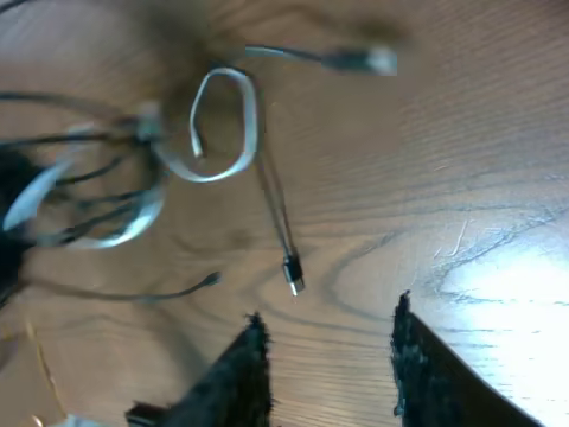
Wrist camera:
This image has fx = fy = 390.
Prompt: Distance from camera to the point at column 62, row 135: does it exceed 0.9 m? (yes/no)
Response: no

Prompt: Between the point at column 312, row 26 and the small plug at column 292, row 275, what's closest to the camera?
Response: point at column 312, row 26

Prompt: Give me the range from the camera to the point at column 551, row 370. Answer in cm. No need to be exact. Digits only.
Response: 23

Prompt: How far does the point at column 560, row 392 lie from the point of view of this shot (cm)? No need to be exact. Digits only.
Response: 23

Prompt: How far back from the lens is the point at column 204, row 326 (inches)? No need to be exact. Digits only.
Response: 18

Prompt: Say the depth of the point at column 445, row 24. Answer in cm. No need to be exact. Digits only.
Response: 23

